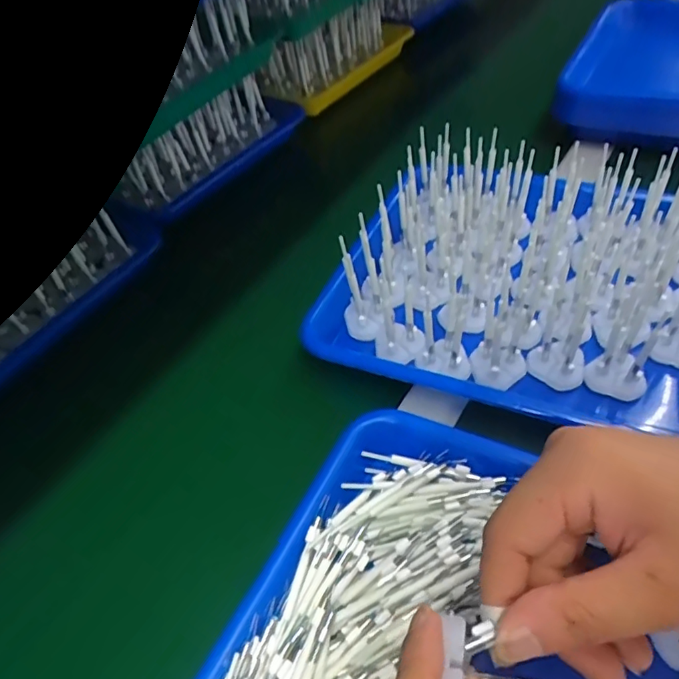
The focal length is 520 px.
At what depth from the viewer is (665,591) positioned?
16.7 centimetres

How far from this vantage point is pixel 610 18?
596mm

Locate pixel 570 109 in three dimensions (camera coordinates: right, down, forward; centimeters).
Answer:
(22.5, -22.1, 51.0)

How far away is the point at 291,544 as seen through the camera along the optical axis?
0.895 ft

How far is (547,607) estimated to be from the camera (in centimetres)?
17.5

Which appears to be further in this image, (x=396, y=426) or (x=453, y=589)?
(x=396, y=426)

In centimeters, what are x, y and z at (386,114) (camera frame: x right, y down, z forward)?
(6.9, -31.7, 76.4)

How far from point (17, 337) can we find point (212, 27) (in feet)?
1.129

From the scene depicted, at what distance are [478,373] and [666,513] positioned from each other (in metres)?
0.182

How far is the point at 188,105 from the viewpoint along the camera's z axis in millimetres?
540

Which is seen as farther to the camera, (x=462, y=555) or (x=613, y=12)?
(x=613, y=12)

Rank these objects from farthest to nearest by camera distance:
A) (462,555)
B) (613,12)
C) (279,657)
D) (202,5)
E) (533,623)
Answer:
(613,12), (202,5), (462,555), (279,657), (533,623)

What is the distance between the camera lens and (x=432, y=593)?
0.815ft

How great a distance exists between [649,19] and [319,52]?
0.384 metres

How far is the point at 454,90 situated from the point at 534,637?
93.7cm

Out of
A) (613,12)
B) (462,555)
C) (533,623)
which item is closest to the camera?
(533,623)

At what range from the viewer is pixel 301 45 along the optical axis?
64.1cm

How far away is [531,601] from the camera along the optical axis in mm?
179

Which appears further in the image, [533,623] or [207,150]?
[207,150]

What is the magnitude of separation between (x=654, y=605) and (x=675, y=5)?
0.696m

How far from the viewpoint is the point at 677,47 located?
23.98 inches

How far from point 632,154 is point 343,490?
321 millimetres

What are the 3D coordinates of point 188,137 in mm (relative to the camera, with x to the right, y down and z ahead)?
(-152, -204, 559)
